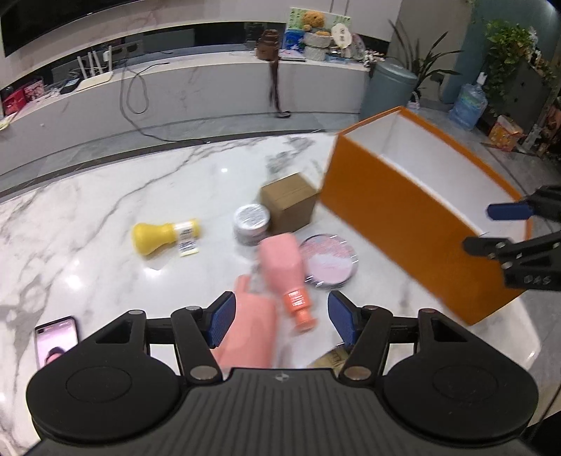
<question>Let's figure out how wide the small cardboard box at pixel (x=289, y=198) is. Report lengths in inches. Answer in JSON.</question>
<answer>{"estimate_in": 2.3}</answer>
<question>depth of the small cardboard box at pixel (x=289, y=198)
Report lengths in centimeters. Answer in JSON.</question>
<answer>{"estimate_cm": 29.0}</answer>
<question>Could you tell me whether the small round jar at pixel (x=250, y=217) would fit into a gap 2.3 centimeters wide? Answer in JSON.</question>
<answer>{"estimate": false}</answer>
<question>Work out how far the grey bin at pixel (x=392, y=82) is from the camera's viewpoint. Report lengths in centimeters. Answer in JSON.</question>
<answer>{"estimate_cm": 110.1}</answer>
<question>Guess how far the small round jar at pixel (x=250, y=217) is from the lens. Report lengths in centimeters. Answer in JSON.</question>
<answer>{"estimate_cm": 29.8}</answer>
